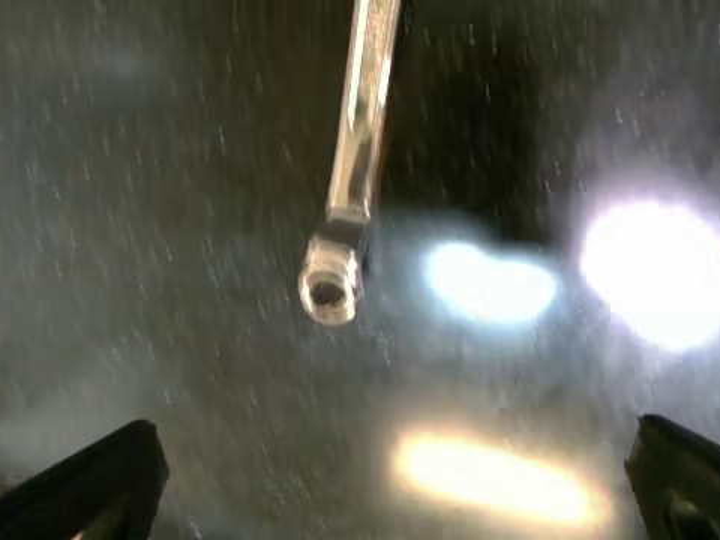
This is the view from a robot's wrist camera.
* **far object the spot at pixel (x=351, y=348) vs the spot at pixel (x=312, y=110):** spot at pixel (x=351, y=348)
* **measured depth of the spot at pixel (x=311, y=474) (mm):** 190
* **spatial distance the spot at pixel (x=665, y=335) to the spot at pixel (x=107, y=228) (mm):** 189
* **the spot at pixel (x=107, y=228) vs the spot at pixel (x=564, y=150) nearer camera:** spot at pixel (x=564, y=150)
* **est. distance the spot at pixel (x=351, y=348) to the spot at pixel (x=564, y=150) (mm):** 92
